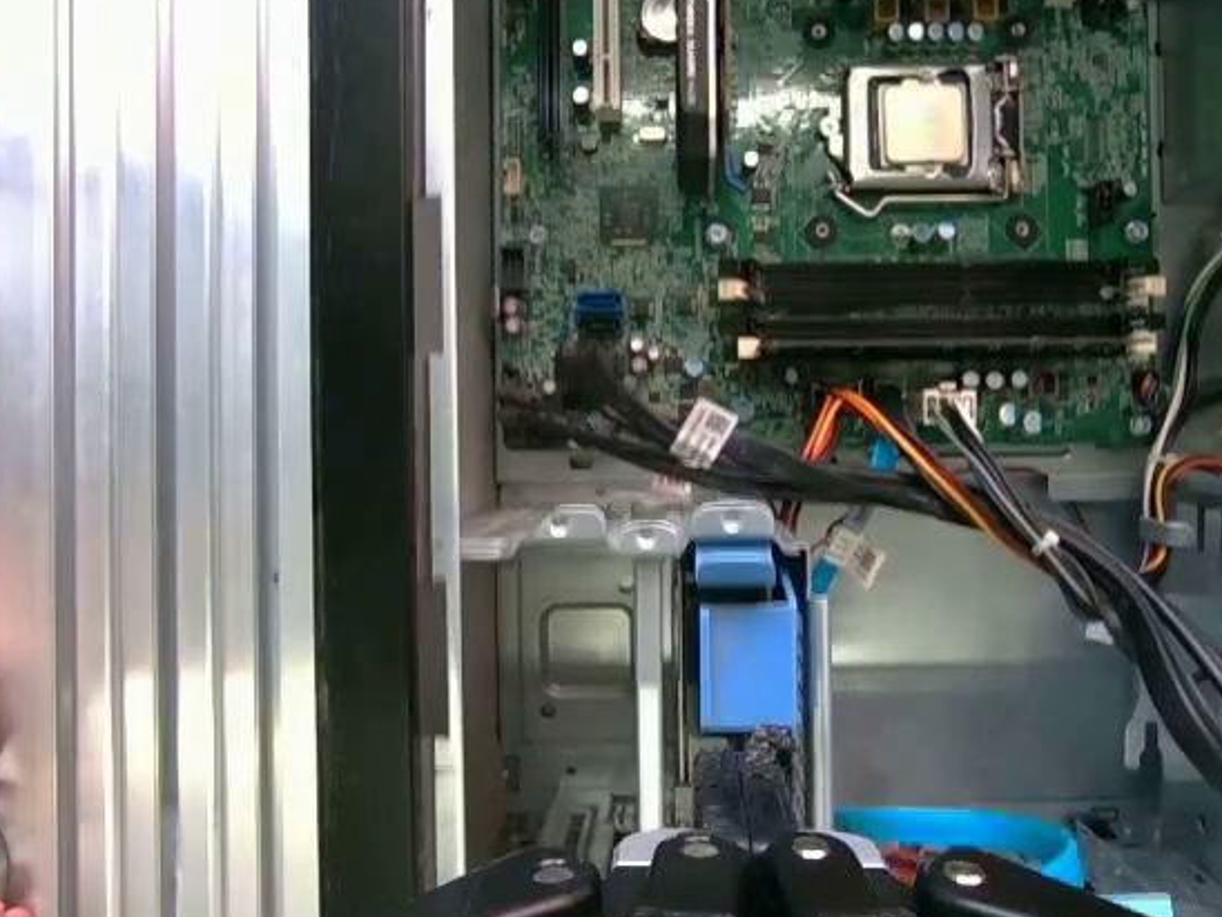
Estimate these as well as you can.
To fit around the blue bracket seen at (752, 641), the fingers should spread 2 cm.
